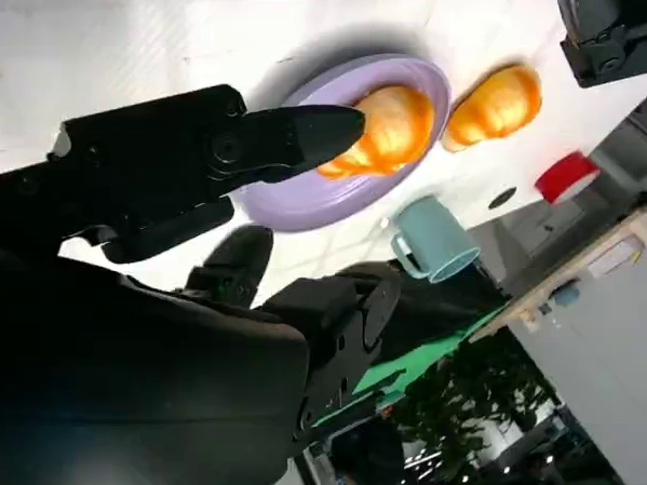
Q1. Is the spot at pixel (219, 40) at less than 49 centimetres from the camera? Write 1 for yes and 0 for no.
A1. 1

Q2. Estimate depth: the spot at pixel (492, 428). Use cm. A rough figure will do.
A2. 421 centimetres

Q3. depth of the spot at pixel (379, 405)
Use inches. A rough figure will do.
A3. 60 inches

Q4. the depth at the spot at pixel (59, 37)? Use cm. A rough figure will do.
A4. 20 centimetres

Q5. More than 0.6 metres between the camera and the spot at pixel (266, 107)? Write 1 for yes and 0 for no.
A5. 0

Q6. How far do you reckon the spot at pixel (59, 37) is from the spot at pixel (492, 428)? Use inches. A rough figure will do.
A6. 189 inches

